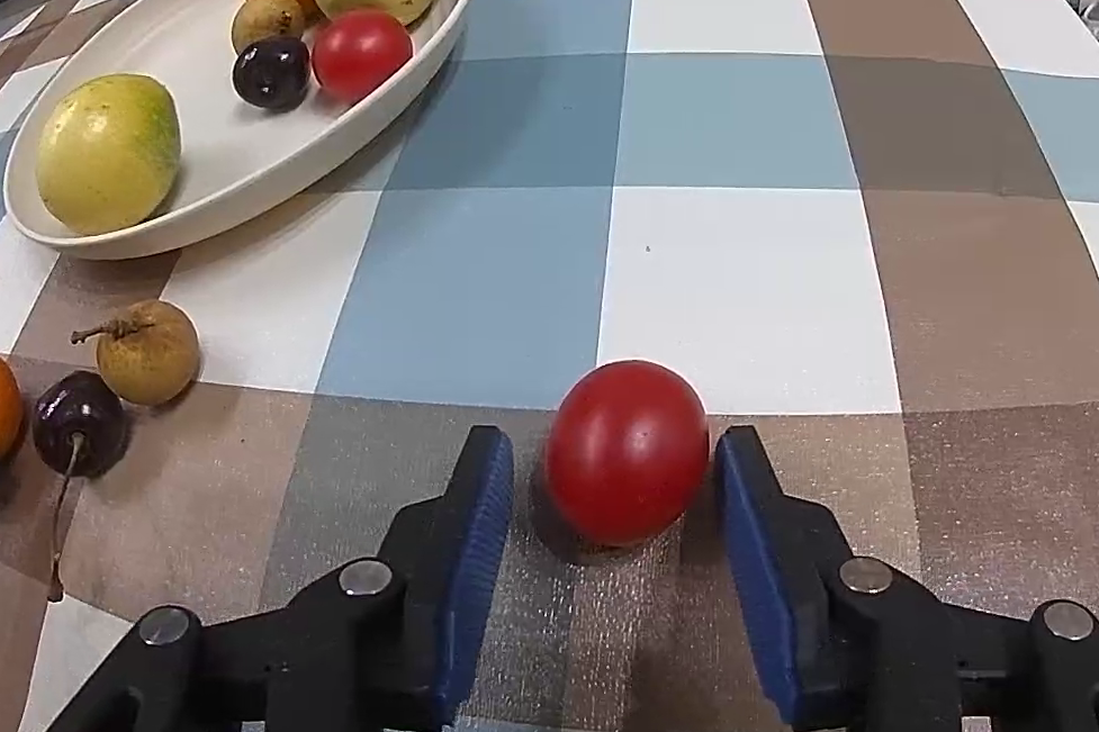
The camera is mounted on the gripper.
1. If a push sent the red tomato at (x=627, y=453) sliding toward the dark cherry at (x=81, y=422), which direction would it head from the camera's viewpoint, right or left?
left
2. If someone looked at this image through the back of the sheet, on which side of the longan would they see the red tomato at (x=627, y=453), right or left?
left
